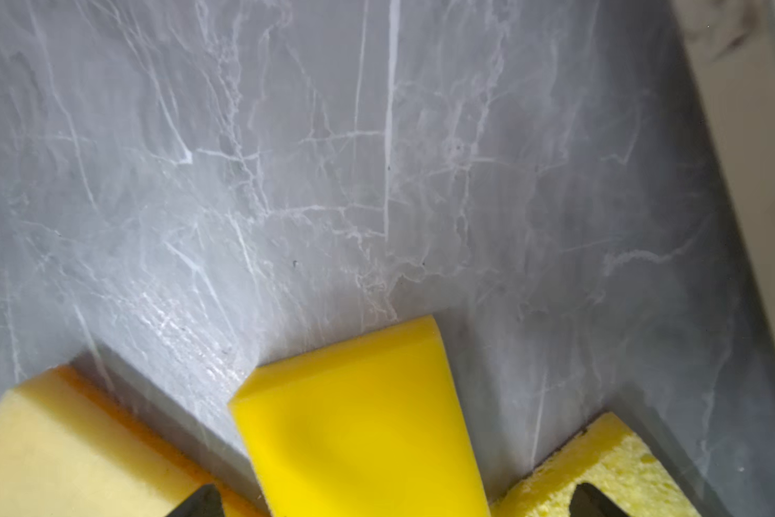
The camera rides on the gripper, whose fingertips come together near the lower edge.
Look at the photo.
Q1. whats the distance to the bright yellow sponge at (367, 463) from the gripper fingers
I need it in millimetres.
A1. 30 millimeters

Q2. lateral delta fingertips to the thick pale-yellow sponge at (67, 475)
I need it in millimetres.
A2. 114 millimeters left

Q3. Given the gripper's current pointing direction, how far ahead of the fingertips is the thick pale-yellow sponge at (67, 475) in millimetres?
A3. 20 millimeters

